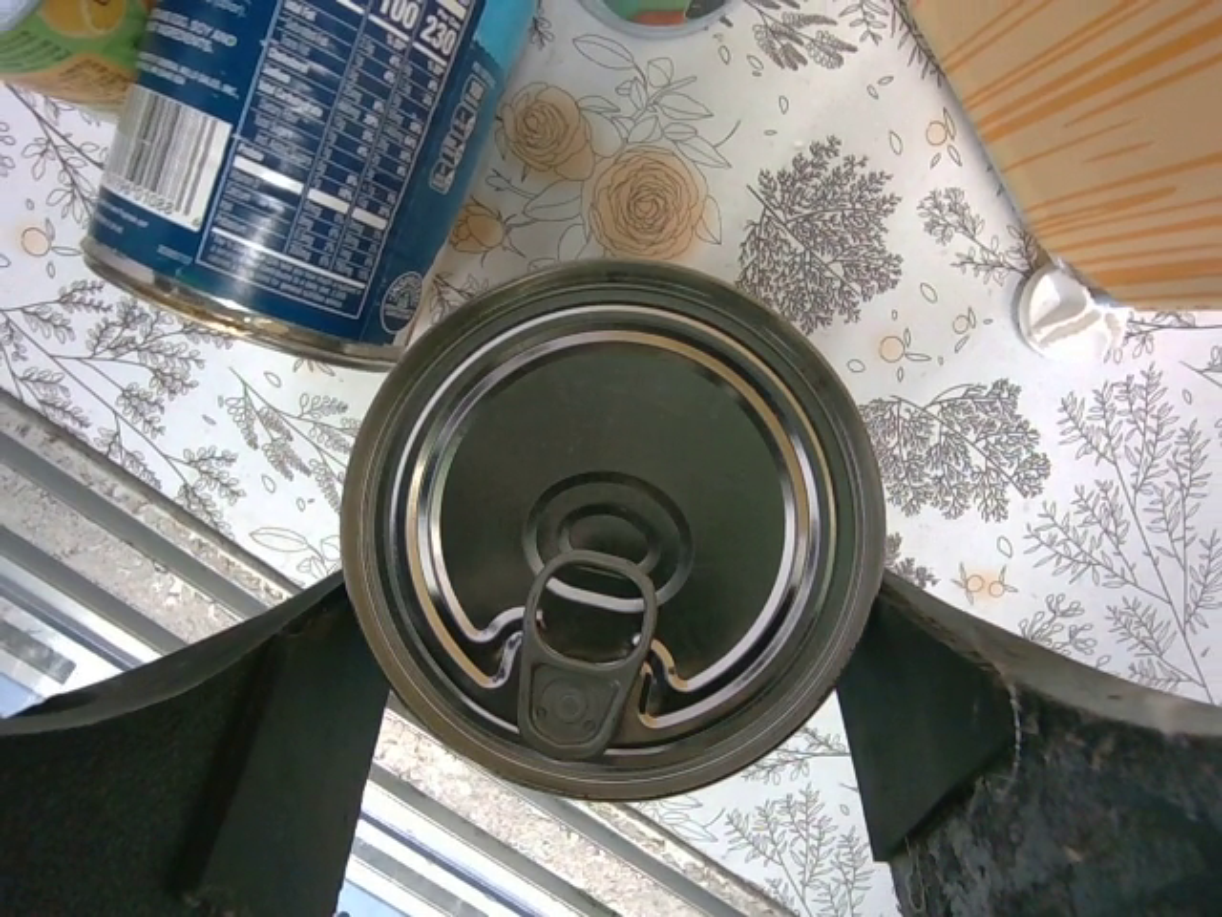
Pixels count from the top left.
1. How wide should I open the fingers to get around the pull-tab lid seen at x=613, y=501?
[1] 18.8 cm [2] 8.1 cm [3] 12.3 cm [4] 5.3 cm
[2] 8.1 cm
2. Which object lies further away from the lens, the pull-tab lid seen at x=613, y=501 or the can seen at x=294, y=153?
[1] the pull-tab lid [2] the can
[2] the can
